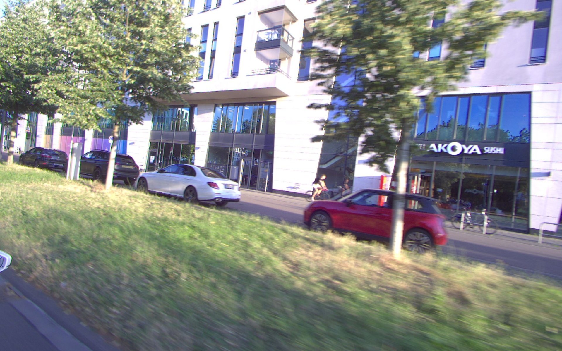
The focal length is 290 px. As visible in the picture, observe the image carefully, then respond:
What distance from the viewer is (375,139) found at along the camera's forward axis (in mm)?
5304

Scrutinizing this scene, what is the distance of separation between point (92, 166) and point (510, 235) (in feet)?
67.9

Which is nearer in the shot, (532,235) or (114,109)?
(114,109)

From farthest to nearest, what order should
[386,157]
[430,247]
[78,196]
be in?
[78,196], [430,247], [386,157]

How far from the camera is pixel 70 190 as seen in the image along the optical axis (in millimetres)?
9917

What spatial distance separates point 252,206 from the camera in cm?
1321

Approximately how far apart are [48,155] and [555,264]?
80.6 ft

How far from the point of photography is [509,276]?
6.08 metres

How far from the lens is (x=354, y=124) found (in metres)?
6.02

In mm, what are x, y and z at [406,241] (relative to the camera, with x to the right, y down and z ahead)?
(2995, 1350, 6954)

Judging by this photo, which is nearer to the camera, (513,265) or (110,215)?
(110,215)

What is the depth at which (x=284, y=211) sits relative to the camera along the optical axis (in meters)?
12.8

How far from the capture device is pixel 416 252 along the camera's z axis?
6.80 metres

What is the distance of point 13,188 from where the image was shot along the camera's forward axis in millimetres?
9097

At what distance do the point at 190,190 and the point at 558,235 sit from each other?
17119mm

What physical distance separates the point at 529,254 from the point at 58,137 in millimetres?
52965

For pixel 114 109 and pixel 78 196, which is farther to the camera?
pixel 114 109

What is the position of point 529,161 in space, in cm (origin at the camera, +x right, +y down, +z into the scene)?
(1244, -105, 1455)

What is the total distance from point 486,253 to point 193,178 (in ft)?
32.3

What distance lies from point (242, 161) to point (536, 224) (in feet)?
73.9

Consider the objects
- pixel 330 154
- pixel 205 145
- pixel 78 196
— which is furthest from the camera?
pixel 205 145

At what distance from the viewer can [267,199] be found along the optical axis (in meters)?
17.7

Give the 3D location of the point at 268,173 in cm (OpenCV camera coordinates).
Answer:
(-107, -72, 2279)
